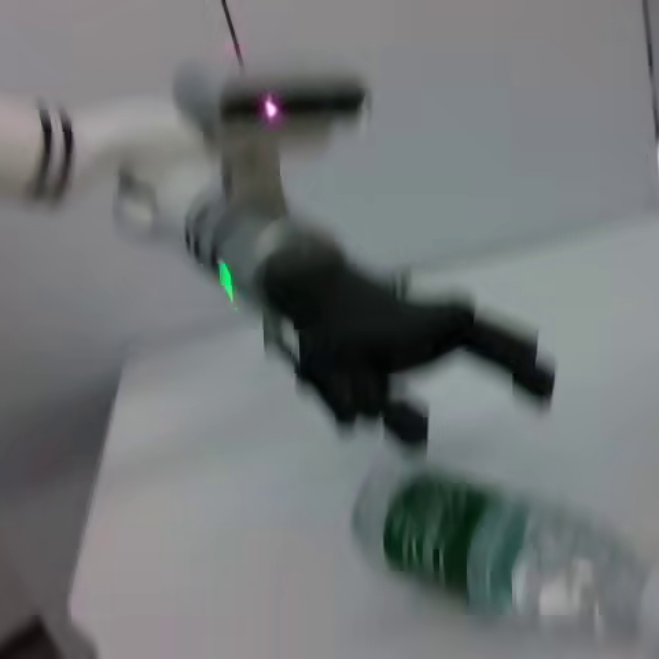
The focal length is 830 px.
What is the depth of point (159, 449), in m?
0.65
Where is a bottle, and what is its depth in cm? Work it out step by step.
Location: (540, 563)
Edge pixels: (511, 615), (545, 502)
Span in the image = √((545 - 511)² + (615 - 502)²) = 118 px
True span ≈ 5.3 cm
Distance = focal length × true span / span in the image = 830 × 5.3 / 118 = 37.3 cm
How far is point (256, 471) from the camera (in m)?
0.59
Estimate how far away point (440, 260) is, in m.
0.90
